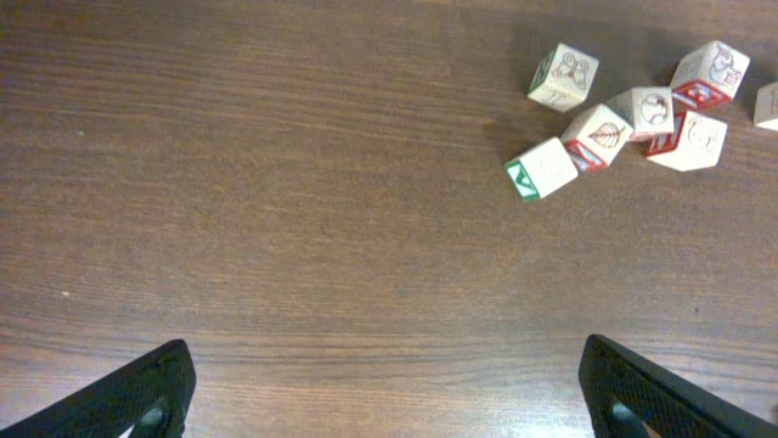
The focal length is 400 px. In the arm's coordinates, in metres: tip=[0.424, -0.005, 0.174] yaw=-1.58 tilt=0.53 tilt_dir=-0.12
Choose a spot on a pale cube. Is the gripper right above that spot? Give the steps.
Pale cube: at (687, 150)
Going straight down, the gripper lands at: (371, 286)
Gap right in the picture: about 0.211 m
Gap up in the picture: about 0.095 m
Picture right, in the arm's axes = (cos(yaw), sin(yaw)) = (cos(-1.58), sin(-1.58)) = (-0.009, -1.000)
Picture up, in the arm's axes = (-sin(yaw), cos(yaw)) = (1.000, -0.009)
Move = gap right * picture right + gap up * picture up = 0.211 * (-0.009, -1.000) + 0.095 * (1.000, -0.009) = (0.093, -0.212) m
New position = tip + move = (0.424, -0.005) + (0.093, -0.212) = (0.517, -0.217) m
Length of the move = sqrt(0.093^2 + (-0.212)^2) = 0.232 m
Lined up (within 0.02 m)? 0.232 >= 0.02, so no
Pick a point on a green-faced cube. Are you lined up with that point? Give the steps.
Green-faced cube: at (541, 169)
Going straight down, the gripper lands at: (371, 286)
Gap right in the picture: about 0.109 m
Gap up in the picture: about 0.079 m
Picture right, in the arm's axes = (cos(yaw), sin(yaw)) = (cos(-1.58), sin(-1.58)) = (-0.009, -1.000)
Picture up, in the arm's axes = (-sin(yaw), cos(yaw)) = (1.000, -0.009)
Move = gap right * picture right + gap up * picture up = 0.109 * (-0.009, -1.000) + 0.079 * (1.000, -0.009) = (0.078, -0.110) m
New position = tip + move = (0.424, -0.005) + (0.078, -0.110) = (0.502, -0.115) m
Length of the move = sqrt(0.078^2 + (-0.110)^2) = 0.135 m
Lined up (within 0.02 m)? 0.135 >= 0.02, so no
